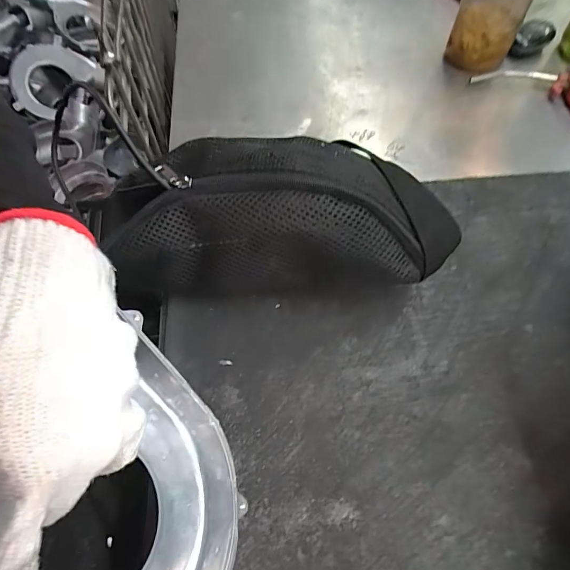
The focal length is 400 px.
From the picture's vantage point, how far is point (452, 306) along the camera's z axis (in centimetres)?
33.7

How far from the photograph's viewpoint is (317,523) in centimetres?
24.7

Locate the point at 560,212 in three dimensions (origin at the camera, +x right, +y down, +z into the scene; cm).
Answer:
(25.1, -6.5, 38.8)

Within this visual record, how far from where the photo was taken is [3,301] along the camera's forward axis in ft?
0.49

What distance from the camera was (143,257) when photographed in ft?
0.97

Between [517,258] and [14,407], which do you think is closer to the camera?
[14,407]

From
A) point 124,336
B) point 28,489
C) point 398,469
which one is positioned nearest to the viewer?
point 28,489

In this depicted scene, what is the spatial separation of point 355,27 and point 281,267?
412 mm

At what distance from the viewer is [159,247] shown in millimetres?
296

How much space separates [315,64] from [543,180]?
0.950 ft

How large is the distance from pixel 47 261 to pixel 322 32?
519 millimetres

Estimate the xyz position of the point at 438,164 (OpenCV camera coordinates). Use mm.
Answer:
(153, -119, 422)

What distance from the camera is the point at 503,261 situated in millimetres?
360

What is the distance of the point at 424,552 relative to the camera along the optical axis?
24.1cm

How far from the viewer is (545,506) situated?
25.8cm

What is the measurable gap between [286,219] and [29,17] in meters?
0.88

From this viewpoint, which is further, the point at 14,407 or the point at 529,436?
the point at 529,436

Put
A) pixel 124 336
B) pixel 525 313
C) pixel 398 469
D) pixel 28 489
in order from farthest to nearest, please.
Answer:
1. pixel 525 313
2. pixel 398 469
3. pixel 124 336
4. pixel 28 489

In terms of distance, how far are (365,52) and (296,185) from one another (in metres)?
0.34

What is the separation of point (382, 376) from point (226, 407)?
119mm

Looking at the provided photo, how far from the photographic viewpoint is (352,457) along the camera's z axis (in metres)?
0.27

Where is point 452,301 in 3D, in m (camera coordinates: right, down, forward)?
(0.137, 0.015, 0.339)

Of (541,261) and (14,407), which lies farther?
(541,261)
